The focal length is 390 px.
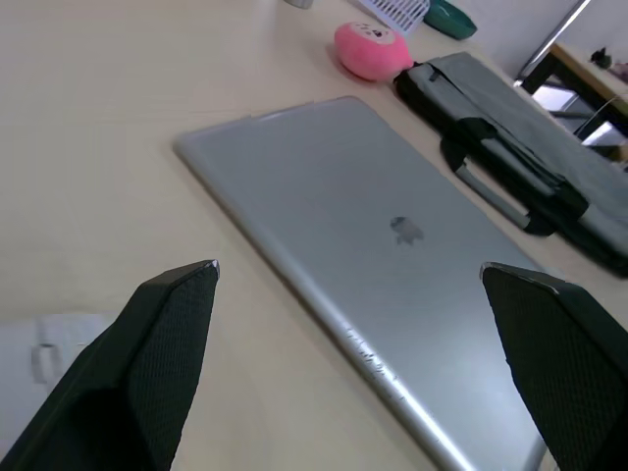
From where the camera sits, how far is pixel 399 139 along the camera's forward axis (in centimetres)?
42.4

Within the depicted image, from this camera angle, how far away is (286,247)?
0.857 ft

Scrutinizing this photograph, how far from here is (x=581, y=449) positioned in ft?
0.211

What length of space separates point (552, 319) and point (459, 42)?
89.1cm

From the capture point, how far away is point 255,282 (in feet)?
0.781

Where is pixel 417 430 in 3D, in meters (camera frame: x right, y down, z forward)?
(0.058, 0.107, 0.211)

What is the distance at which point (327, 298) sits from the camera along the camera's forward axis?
0.246m

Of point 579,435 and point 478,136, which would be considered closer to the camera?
point 579,435

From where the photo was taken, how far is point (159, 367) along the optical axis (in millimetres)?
67

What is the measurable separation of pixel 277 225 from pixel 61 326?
141mm

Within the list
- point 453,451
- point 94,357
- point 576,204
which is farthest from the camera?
point 576,204

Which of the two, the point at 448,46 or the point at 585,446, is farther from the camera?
the point at 448,46

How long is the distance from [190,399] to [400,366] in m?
0.176

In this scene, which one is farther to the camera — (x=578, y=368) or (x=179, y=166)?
(x=179, y=166)

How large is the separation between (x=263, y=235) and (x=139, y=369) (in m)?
0.201

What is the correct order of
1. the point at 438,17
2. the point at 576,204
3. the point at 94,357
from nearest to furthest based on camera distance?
the point at 94,357 < the point at 576,204 < the point at 438,17

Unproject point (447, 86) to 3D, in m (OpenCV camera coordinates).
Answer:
(0.188, -0.209, 0.530)

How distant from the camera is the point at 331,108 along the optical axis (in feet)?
1.363

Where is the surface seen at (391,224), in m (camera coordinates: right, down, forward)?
(0.064, -0.010, 0.318)

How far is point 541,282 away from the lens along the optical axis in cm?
7.8

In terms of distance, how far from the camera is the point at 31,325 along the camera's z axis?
171mm

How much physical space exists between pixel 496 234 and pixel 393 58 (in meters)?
0.248

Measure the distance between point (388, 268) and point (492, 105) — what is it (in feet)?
1.334
